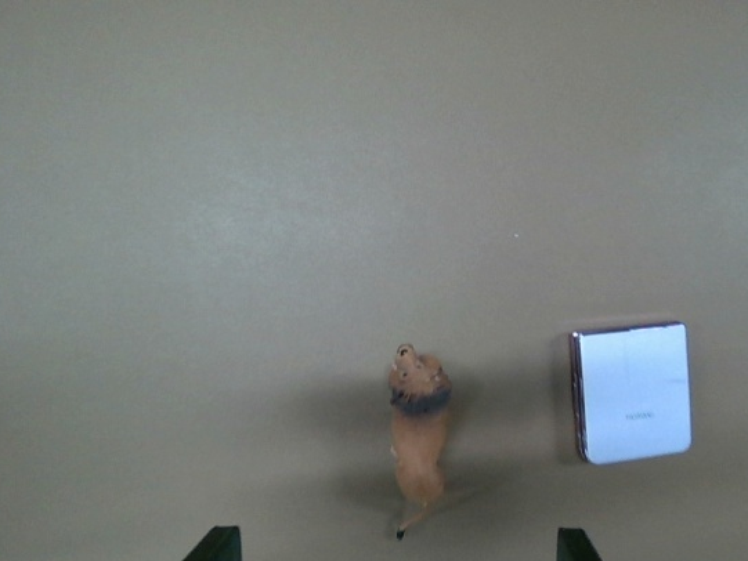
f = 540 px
**Question:** Camera's-eye view: which sideways move, left or right, would carry the gripper clear of the phone?
**Answer:** left

**Question:** Would a sideways shift to the camera's right take the gripper away from or toward the phone?
**Answer:** toward

